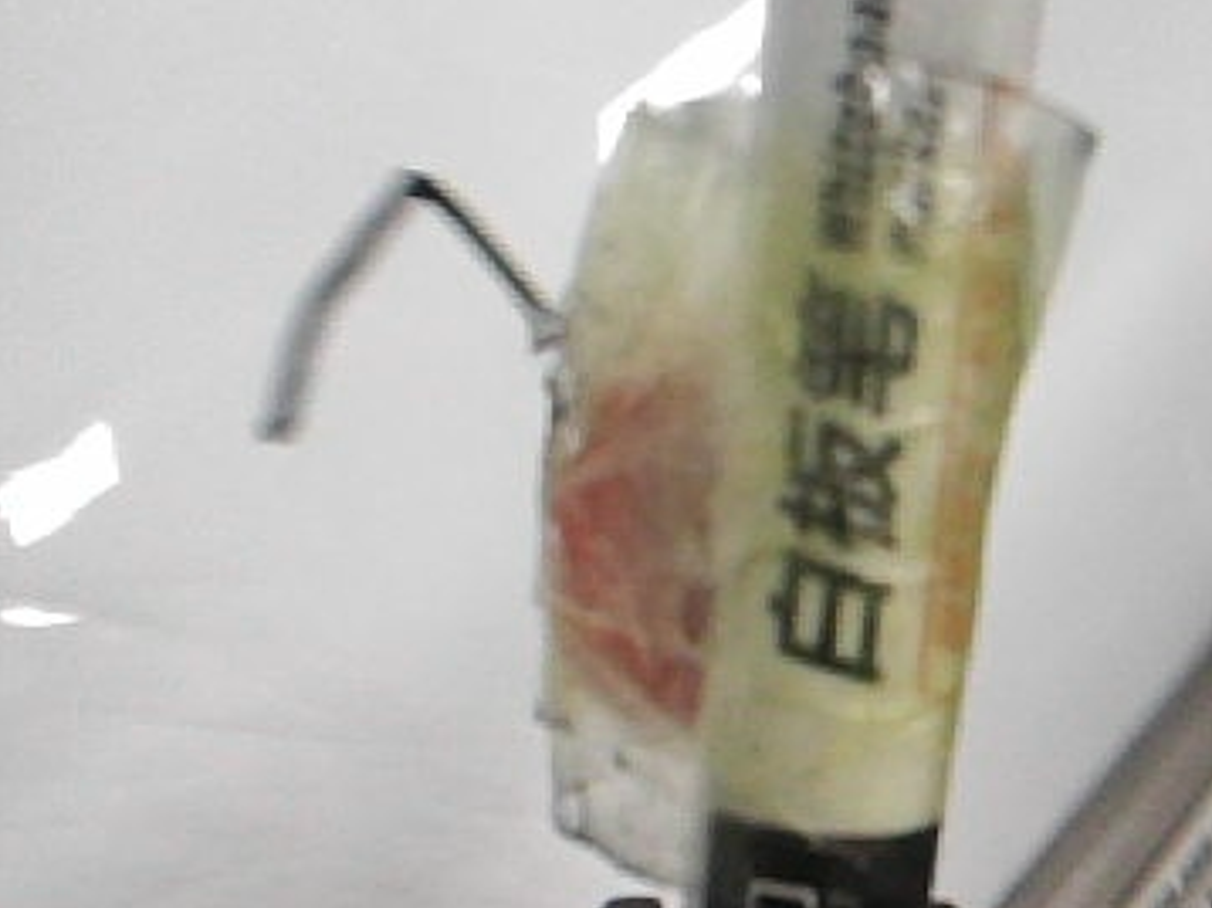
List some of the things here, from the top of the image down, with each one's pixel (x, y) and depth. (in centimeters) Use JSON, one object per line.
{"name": "clear plastic packet", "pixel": [655, 299], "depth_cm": 9.0}
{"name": "black metal hook", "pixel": [306, 333], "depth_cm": 20.1}

